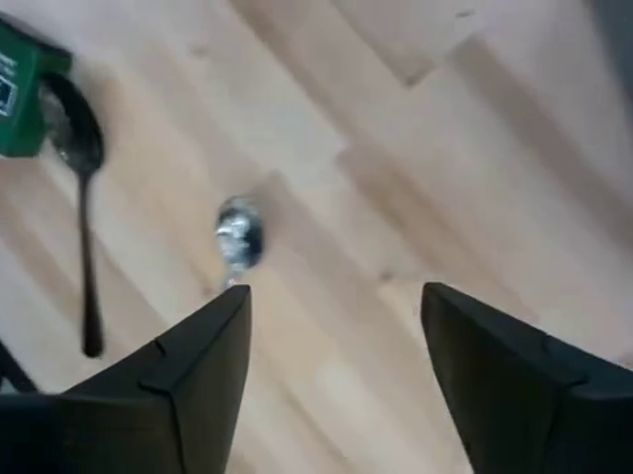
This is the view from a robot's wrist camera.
Input: The spot at pixel (132, 153) is how far from the spot at pixel (251, 184) in centimeters?
Output: About 8.8 cm apart.
Input: What's the distance between the spot at pixel (249, 271) and the spot at pixel (95, 94) in centimeters?
Output: roughly 16.0 cm
Input: distance from camera to the spot at pixel (249, 271) in centimeters?
Output: Roughly 27.8 cm.
Input: Looking at this photo, what's the depth of the spot at pixel (206, 291) in centimeters?
Output: 28.9 cm, roughly.
Input: Please give distance of the spot at pixel (147, 202) from the spot at pixel (139, 34). Use centimeters.
Output: 10.8 cm or so.
Input: How far is the spot at pixel (95, 94) from where the picture was taken in centimeters?
Output: About 28.5 cm.
Input: Can you tell if the spot at pixel (139, 34) is more than 10 cm away from the camera? True or false?
Output: True
Input: Checking: how far is the spot at pixel (132, 153) from my camera right now in centimeters?
Output: Roughly 28.5 cm from the viewpoint.
